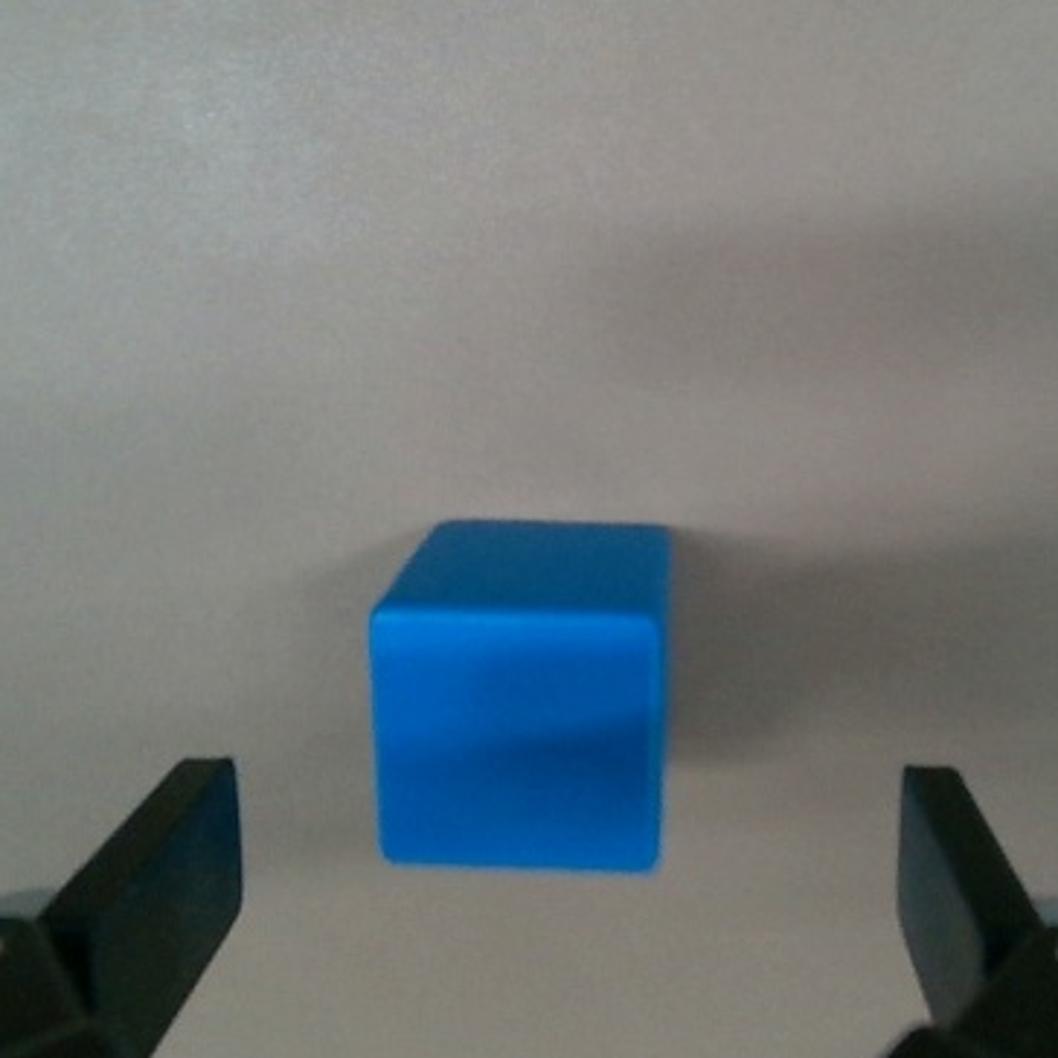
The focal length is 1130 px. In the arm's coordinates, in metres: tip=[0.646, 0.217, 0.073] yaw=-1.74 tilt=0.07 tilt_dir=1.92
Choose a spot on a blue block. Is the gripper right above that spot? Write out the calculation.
Blue block: pixel (524, 690)
Where the gripper would land: (599, 715)
Offset right in the picture ~ -0.012 m
Offset up in the picture ~ 0.004 m
Picture right, in the arm's axes = (cos(yaw), sin(yaw)) = (cos(-1.74), sin(-1.74)) = (-0.168, -0.986)
Picture up, in the arm's axes = (-sin(yaw), cos(yaw)) = (0.986, -0.168)
Move = offset right * picture right + offset up * picture up = -0.012 * (-0.168, -0.986) + 0.004 * (0.986, -0.168) = (0.006, 0.011) m
New position = tip + move = (0.646, 0.217) + (0.006, 0.011) = (0.652, 0.228) m
Distance to move = sqrt(0.006**2 + 0.011**2) = 0.013 m
Lined up (within 0.02 m)? 0.013 < 0.02, so yes
